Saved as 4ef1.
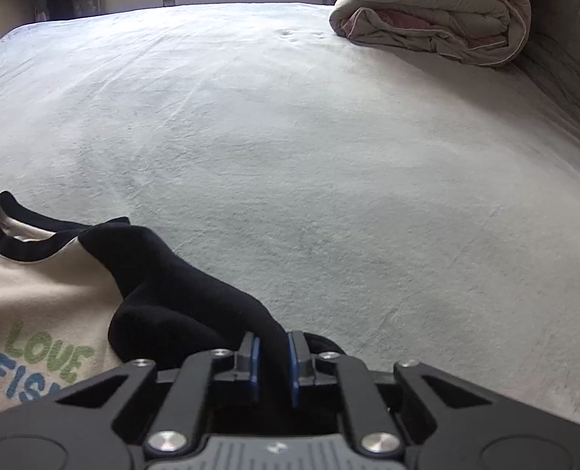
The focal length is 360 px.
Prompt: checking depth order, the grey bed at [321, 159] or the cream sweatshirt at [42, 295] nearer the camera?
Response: the cream sweatshirt

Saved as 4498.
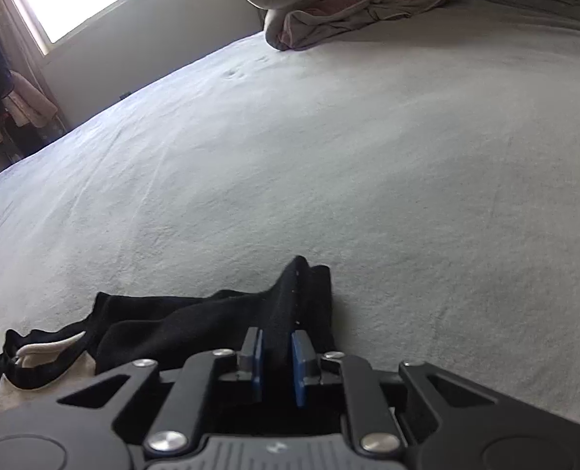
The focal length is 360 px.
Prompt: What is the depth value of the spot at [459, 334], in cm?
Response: 16.8 cm

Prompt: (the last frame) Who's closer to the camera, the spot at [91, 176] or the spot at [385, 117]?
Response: the spot at [385, 117]

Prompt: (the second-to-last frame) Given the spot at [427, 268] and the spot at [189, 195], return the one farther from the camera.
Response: the spot at [189, 195]

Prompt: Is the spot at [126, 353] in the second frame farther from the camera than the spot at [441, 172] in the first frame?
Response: no

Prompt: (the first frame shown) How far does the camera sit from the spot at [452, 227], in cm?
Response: 31.2 cm

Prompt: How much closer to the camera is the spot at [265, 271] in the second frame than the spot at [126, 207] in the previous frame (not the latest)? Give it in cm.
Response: 6.0 cm

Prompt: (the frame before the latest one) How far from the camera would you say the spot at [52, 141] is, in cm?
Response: 40.1 cm

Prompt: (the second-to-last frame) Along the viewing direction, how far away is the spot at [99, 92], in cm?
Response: 51.4 cm

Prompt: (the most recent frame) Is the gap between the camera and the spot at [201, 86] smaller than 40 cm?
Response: no

